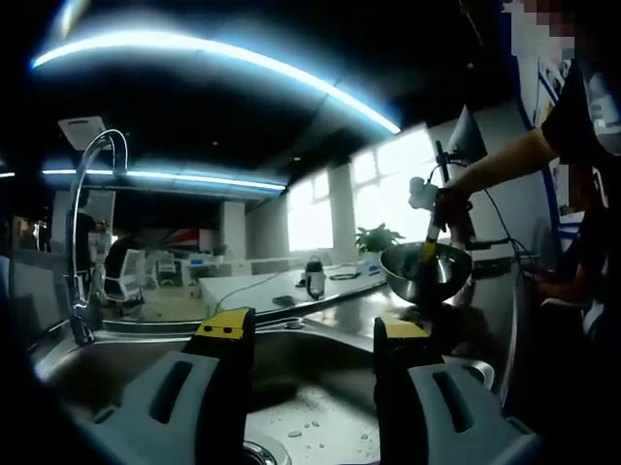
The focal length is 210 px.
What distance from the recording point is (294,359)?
1.055 ft

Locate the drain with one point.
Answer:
(257, 453)

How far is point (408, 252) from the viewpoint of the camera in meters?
0.512

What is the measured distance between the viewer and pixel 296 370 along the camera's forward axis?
32.1 centimetres

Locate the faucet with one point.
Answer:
(73, 225)

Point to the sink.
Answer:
(126,363)
